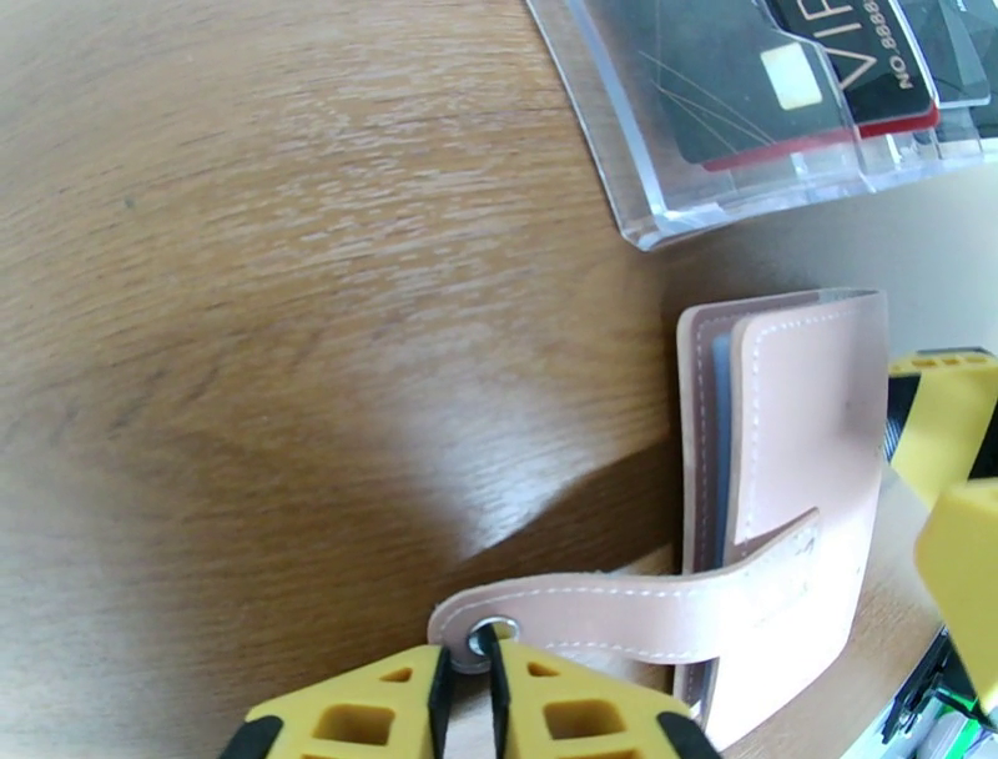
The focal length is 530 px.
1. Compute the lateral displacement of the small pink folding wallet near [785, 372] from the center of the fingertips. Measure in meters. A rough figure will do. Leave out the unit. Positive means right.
0.05
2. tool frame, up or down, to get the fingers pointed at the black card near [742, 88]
up
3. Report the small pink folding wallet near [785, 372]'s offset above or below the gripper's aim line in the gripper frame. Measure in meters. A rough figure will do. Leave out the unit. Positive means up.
0.05
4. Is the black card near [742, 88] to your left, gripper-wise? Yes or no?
No
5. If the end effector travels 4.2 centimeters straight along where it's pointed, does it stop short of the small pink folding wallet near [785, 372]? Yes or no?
No
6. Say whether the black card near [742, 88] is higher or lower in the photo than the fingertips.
Higher
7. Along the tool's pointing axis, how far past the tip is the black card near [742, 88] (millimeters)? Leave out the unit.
24
